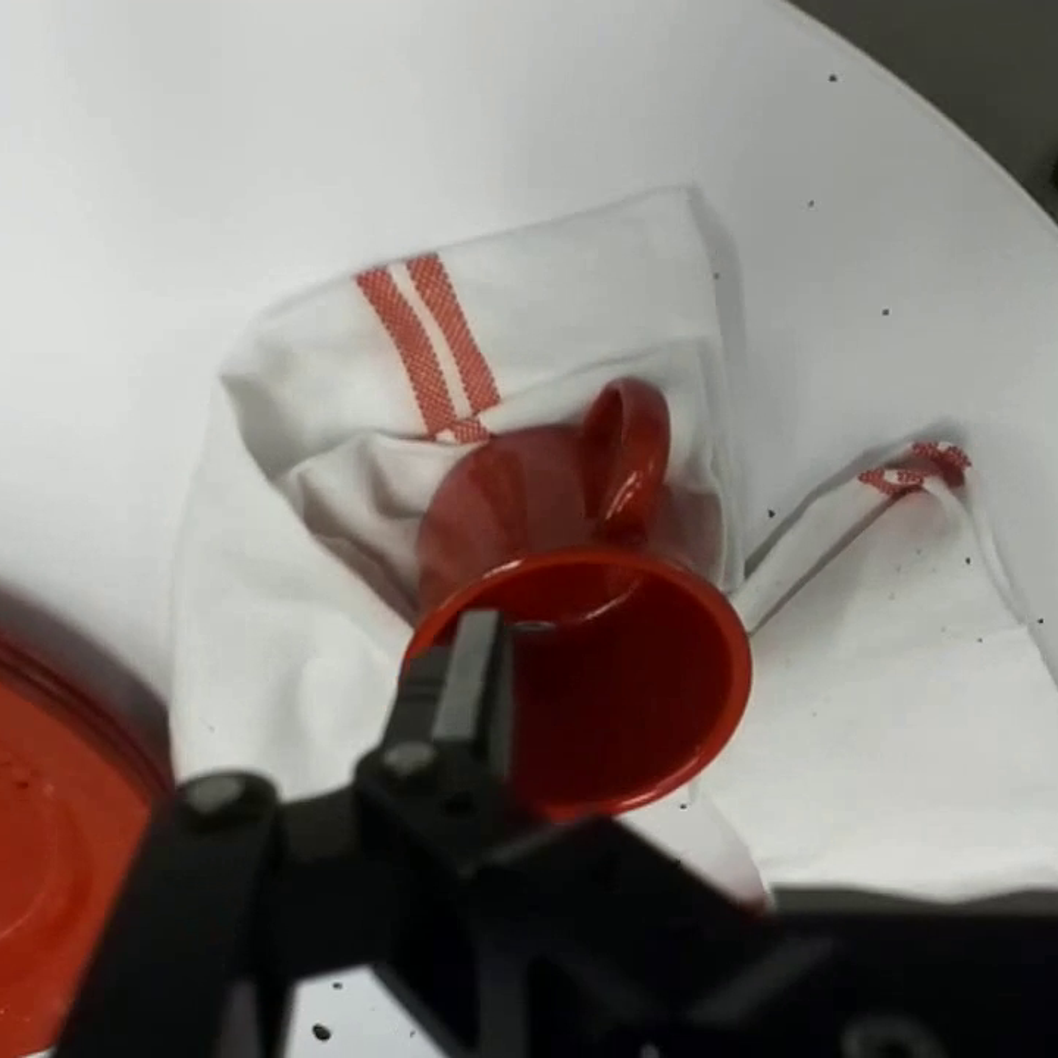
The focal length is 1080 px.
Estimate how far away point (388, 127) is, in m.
0.281
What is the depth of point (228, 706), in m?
0.343
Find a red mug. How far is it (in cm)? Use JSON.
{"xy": [556, 541], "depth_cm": 26.7}
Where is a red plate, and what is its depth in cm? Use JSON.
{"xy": [13, 781], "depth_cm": 38.6}
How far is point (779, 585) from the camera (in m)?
0.360
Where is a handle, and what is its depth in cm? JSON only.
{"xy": [628, 420], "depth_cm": 28.0}
